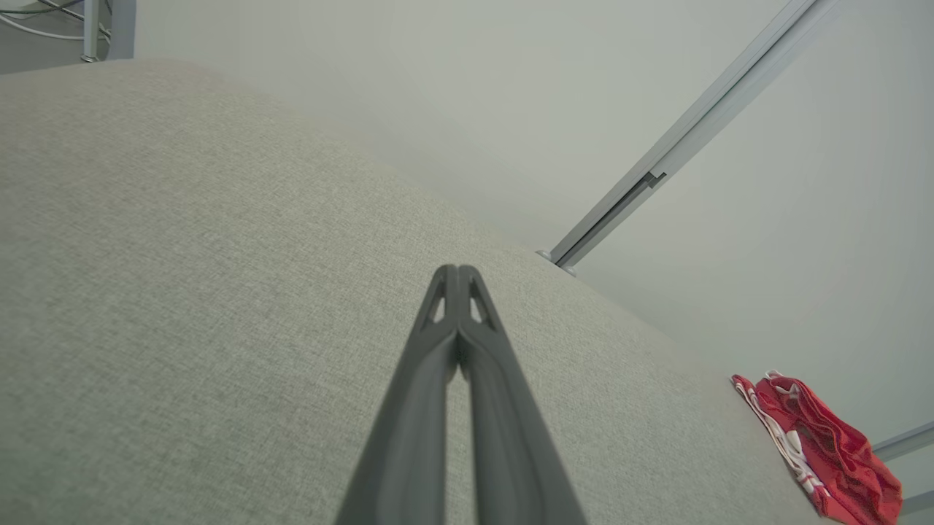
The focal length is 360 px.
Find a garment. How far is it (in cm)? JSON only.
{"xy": [821, 448], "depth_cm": 42.1}
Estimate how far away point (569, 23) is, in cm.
56.8
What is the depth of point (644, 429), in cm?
31.1
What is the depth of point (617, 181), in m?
0.69
